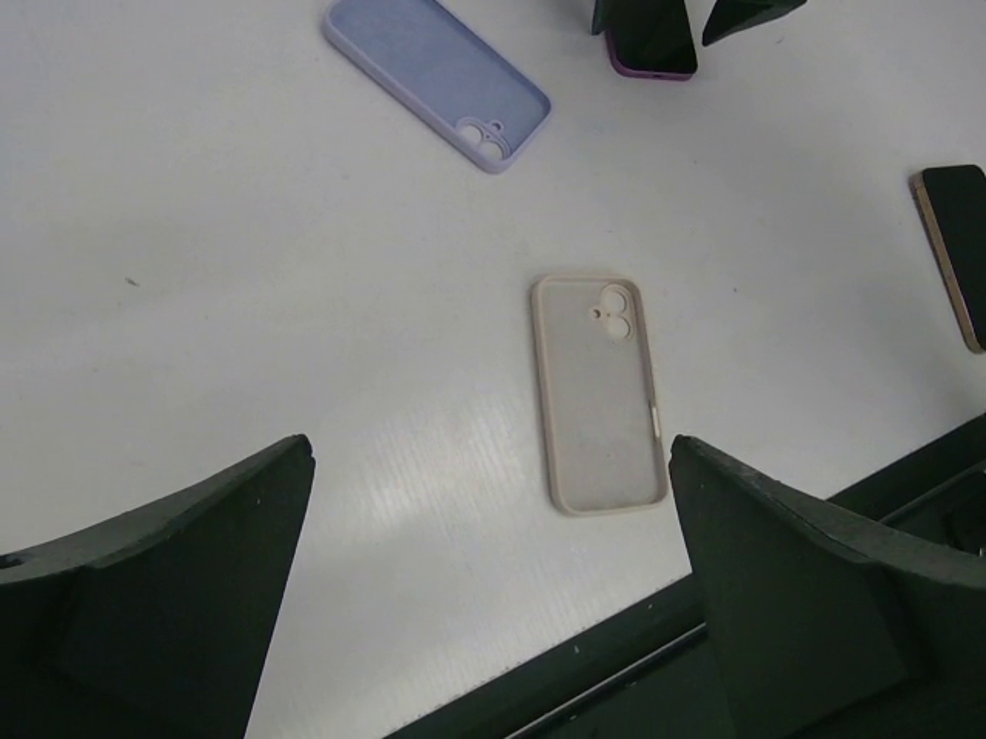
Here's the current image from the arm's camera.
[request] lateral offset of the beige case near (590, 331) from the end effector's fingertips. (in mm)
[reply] 62mm to the right.
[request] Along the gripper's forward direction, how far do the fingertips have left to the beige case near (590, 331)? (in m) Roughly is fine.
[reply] ~0.19m.
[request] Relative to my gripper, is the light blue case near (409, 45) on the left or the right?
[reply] Left.
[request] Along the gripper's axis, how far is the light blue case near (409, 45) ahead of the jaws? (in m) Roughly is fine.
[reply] ~0.34m.
